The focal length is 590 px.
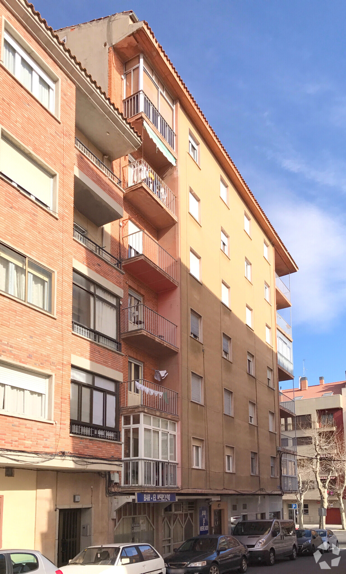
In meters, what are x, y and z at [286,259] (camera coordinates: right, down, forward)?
(7.74, -1.86, 40.34)

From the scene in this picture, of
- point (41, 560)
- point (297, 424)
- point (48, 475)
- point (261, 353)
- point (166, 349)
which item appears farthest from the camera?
point (297, 424)

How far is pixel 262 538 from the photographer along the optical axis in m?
21.9

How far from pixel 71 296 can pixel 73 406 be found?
2852 mm

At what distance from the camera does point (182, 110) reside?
1016 inches

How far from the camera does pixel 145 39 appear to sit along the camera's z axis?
22.2m

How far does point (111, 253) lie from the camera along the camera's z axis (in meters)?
20.0

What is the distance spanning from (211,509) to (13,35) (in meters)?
19.2

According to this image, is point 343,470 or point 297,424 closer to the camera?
point 343,470

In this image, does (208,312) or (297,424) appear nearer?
(208,312)

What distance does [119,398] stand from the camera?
728 inches

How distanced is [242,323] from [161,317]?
31.2 ft

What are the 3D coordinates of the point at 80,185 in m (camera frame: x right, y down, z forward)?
(-2.72, -2.98, 17.52)

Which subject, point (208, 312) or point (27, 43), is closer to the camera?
point (27, 43)

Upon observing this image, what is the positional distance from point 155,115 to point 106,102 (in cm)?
491

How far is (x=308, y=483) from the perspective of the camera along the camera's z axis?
52.9m

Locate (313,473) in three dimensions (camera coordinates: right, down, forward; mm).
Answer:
(13406, 17763, 56625)

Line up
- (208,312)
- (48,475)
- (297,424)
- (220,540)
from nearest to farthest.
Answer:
(48,475) → (220,540) → (208,312) → (297,424)

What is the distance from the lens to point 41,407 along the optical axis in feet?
46.0

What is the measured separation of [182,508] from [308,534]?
8.64 meters

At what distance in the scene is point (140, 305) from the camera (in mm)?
19938

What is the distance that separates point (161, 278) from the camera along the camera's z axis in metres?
21.9

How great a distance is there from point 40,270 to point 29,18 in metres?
6.37
